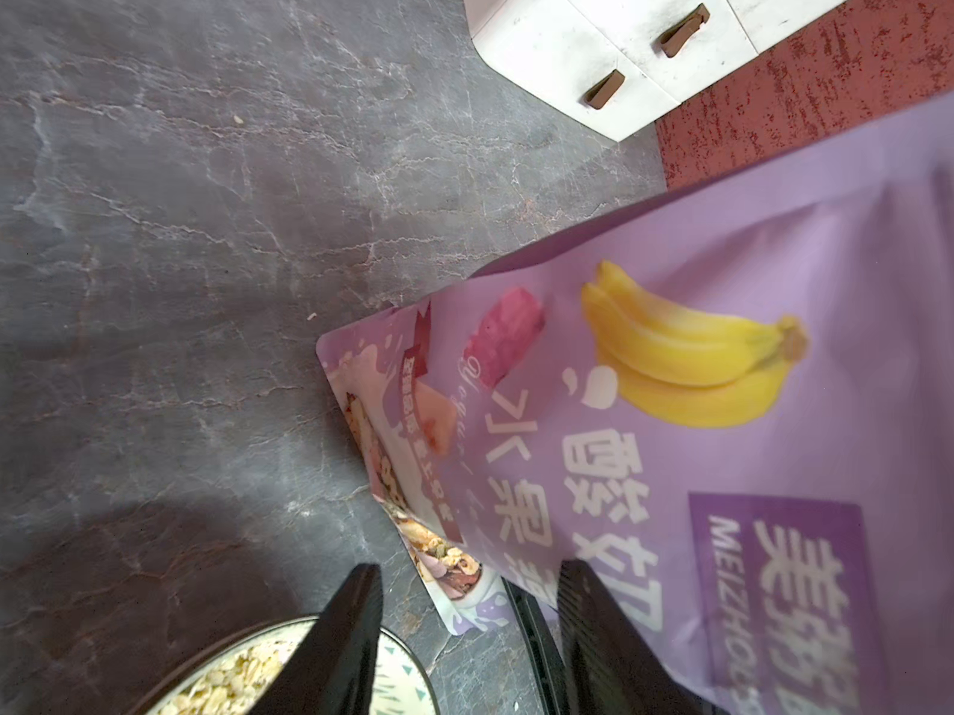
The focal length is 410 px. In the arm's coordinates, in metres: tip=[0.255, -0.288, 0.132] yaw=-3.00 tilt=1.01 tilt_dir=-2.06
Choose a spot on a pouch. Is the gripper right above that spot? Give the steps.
Pouch: at (774, 430)
Where the gripper would land: (284, 533)
Offset right in the picture ≈ 0.012 m
Offset up in the picture ≈ 0.029 m
Picture right, in the arm's axes = (cos(yaw), sin(yaw)) = (cos(-3.00), sin(-3.00)) = (-0.990, -0.141)
Picture up, in the arm's axes = (-sin(yaw), cos(yaw)) = (0.141, -0.990)
Move = offset right × picture right + offset up × picture up = 0.012 × (-0.990, -0.141) + 0.029 × (0.141, -0.990) = (-0.008, -0.030) m
Target = tip + move = (0.255, -0.288) + (-0.008, -0.030) = (0.247, -0.318) m
Distance to move = √((-0.008)² + (-0.030)²) = 0.031 m
Lined up (within 0.02 m)? 0.031 ≥ 0.02, so no
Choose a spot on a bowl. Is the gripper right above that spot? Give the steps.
Bowl: at (404, 665)
Where the gripper would land: (284, 533)
Offset right in the picture ≈ 0.026 m
Offset up in the picture ≈ -0.038 m
Picture right, in the arm's axes = (cos(yaw), sin(yaw)) = (cos(-3.00), sin(-3.00)) = (-0.990, -0.141)
Picture up, in the arm's axes = (-sin(yaw), cos(yaw)) = (0.141, -0.990)
Move = offset right × picture right + offset up × picture up = 0.026 × (-0.990, -0.141) + (-0.038) × (0.141, -0.990) = (-0.031, 0.034) m
Target = tip + move = (0.255, -0.288) + (-0.031, 0.034) = (0.224, -0.254) m
Distance to move = √((-0.031)² + 0.034²) = 0.046 m
Lined up (within 0.02 m)? 0.046 ≥ 0.02, so no
